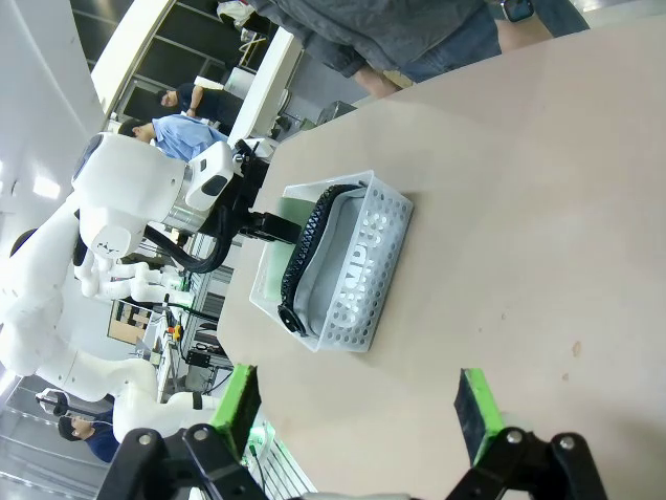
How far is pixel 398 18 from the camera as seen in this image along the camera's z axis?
1.604 ft

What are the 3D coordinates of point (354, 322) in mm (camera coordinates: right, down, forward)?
(24, 80, 419)

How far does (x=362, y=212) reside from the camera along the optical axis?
1.336 ft

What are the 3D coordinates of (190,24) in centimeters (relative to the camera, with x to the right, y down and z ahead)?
(-187.4, -300.0, 421.8)

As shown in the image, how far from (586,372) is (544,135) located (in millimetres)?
208

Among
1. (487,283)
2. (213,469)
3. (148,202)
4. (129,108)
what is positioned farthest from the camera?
(129,108)

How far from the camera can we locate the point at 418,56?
1.795ft

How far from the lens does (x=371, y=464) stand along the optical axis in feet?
1.360

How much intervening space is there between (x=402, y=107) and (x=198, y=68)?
483.8 cm

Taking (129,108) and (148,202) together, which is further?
(129,108)

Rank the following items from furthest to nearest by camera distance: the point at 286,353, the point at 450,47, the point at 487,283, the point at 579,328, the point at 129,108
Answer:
the point at 129,108
the point at 286,353
the point at 450,47
the point at 487,283
the point at 579,328

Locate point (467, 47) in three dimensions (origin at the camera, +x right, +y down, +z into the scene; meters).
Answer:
(0.205, -0.309, 0.503)

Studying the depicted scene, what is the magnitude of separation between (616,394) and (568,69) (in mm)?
278

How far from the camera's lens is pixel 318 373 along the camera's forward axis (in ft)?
1.866

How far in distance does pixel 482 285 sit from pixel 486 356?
0.221 ft

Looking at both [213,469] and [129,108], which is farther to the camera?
[129,108]

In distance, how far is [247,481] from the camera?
3.29 inches

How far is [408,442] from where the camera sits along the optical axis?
370 millimetres

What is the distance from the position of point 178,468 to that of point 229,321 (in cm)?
95.6

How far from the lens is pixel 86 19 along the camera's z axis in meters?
3.386

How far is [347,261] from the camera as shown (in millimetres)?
407

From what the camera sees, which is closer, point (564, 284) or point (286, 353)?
point (564, 284)

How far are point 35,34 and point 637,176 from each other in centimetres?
381.5
